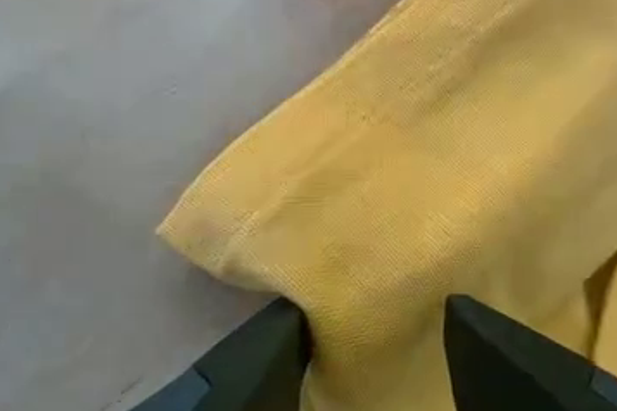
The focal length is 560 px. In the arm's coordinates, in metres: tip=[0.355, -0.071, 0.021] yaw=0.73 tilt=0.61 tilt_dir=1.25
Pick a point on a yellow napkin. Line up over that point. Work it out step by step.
Yellow napkin: pixel (505, 201)
Going straight down, the gripper lands at: (368, 318)
Gap right in the picture ~ 0.036 m
Gap up in the picture ~ 0.023 m
Picture right, in the arm's axes = (cos(yaw), sin(yaw)) = (cos(0.73), sin(0.73)) = (0.745, 0.667)
Picture up, in the arm's axes = (-sin(yaw), cos(yaw)) = (-0.667, 0.745)
Move = gap right * picture right + gap up * picture up = 0.036 * (0.745, 0.667) + 0.023 * (-0.667, 0.745) = (0.011, 0.041) m
Target = tip + move = (0.355, -0.071) + (0.011, 0.041) = (0.366, -0.030) m
Distance to move = sqrt(0.011**2 + 0.041**2) = 0.042 m
Already lined up (within 0.02 m)? 0.042 >= 0.02, so no
